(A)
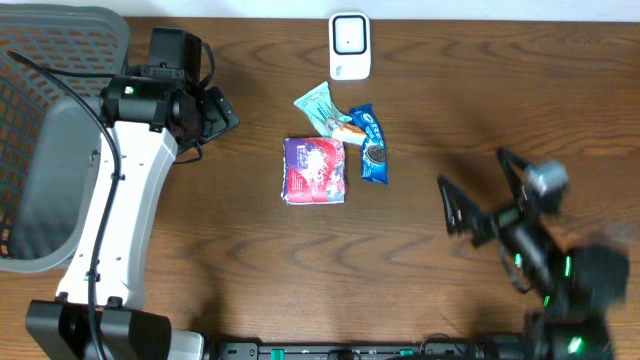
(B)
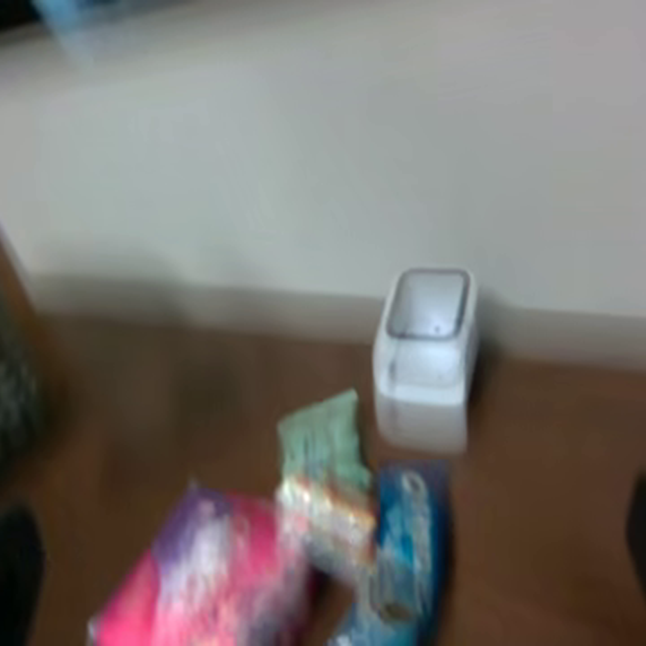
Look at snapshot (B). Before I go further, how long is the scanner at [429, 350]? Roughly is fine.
172 millimeters.

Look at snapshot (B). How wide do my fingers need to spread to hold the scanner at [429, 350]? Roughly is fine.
90 millimeters.

